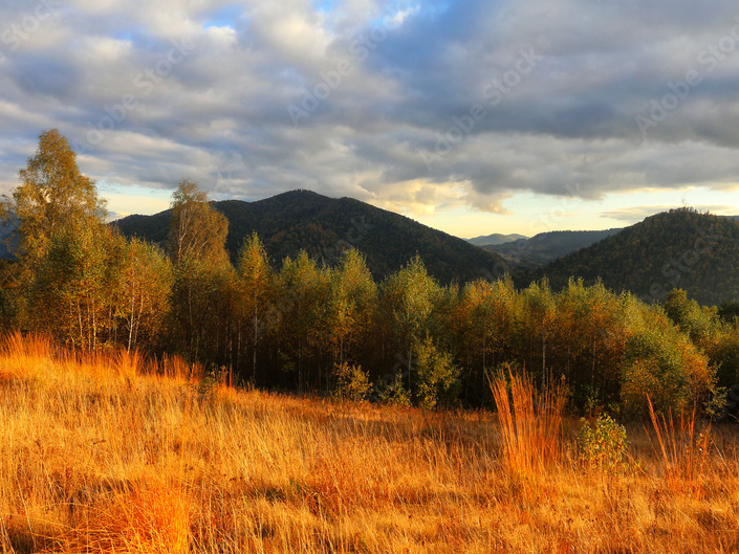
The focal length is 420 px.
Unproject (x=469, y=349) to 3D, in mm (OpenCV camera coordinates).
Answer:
(7344, 5264, 29936)

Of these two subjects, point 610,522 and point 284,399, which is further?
point 284,399

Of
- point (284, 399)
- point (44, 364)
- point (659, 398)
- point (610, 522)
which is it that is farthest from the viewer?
point (659, 398)

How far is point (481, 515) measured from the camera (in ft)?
12.9

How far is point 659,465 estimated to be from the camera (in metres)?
6.85

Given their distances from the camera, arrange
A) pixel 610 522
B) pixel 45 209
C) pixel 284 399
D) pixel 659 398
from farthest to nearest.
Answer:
pixel 45 209
pixel 659 398
pixel 284 399
pixel 610 522

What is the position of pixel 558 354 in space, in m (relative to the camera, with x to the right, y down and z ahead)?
(13.25, 5.44, 28.27)

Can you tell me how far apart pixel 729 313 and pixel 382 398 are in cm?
5238

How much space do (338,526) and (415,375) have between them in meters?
23.7

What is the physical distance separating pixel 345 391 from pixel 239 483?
1813cm

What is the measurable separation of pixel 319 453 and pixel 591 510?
326 centimetres

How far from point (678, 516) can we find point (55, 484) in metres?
5.84

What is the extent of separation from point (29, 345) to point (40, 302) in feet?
34.1

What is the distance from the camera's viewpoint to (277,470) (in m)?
5.14

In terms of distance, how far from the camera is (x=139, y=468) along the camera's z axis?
4610mm

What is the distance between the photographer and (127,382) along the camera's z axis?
342 inches

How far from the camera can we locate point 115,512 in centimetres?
350

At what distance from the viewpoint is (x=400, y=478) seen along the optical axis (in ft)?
16.5

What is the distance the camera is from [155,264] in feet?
87.6

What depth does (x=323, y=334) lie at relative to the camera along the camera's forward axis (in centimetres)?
2878

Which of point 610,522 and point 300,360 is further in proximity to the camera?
point 300,360

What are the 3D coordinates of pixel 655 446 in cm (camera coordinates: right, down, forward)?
(731, 434, 1010)

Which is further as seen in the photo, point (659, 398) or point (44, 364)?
point (659, 398)
